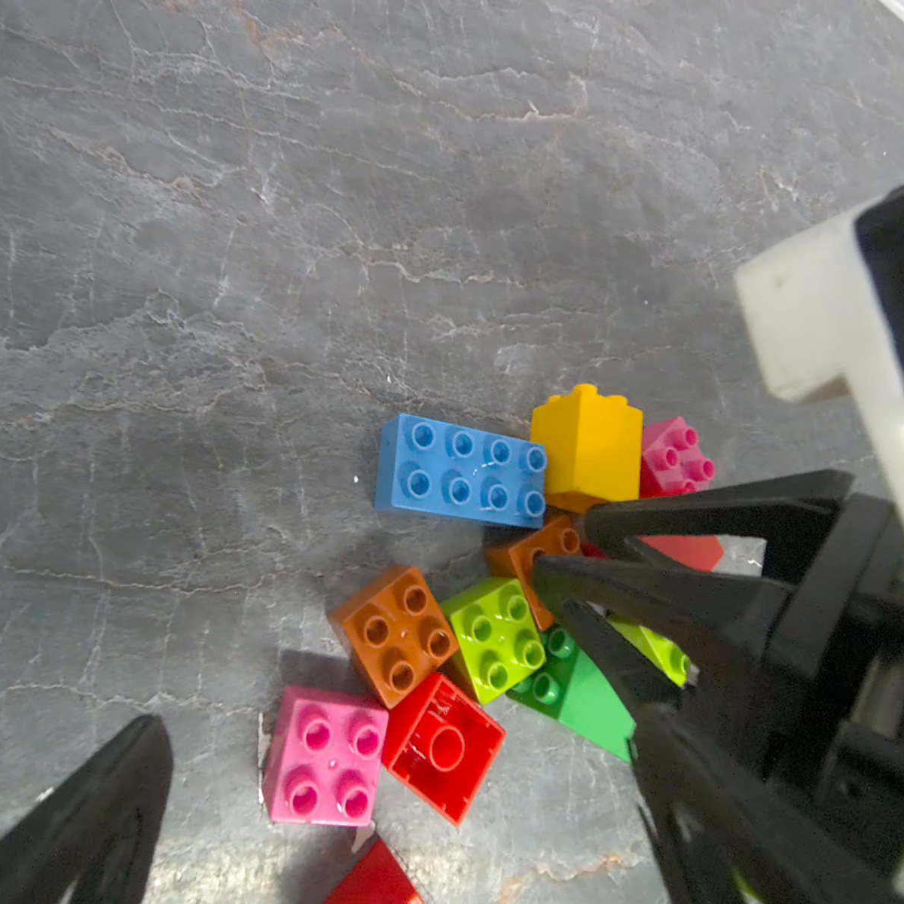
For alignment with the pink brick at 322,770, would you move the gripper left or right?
Going by the photo, left.
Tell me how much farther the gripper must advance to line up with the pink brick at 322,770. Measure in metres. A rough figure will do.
Approximately 0.03 m.
